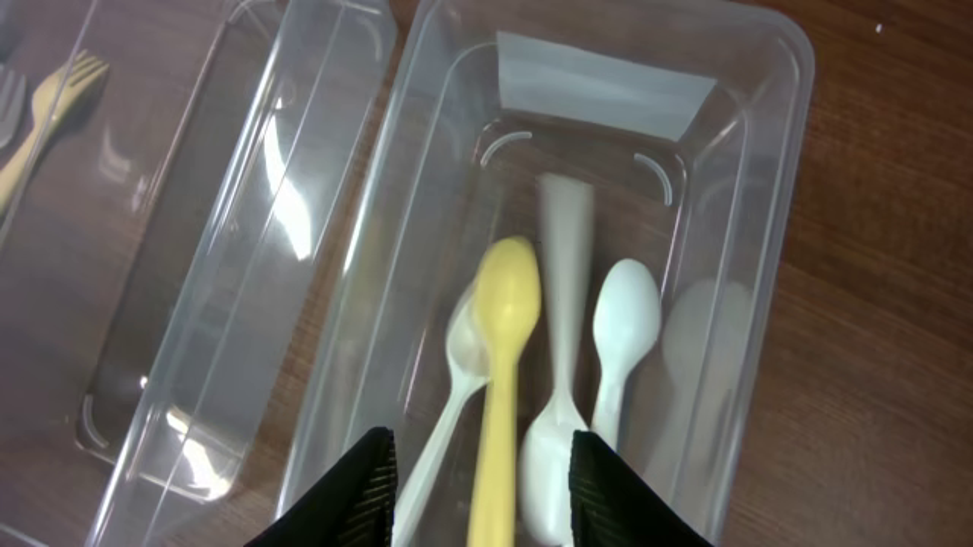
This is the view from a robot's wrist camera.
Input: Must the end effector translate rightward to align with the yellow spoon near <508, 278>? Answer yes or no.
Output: yes
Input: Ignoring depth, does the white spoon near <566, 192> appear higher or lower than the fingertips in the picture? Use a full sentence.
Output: The white spoon near <566, 192> is higher in the picture.
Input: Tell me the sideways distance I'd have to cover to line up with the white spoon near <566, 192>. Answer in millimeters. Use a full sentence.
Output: The lateral move that lines the hand up with the white spoon near <566, 192> is 42 mm right.
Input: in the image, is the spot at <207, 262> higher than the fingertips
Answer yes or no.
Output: Yes.
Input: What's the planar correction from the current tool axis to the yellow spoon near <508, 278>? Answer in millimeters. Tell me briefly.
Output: It's 12 mm right and 27 mm down.
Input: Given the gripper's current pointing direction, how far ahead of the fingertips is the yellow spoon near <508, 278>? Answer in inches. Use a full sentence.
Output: For the fingertips to be even with the yellow spoon near <508, 278>, the arm must advance 5 in.
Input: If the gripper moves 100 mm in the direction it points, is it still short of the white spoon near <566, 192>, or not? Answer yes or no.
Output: yes
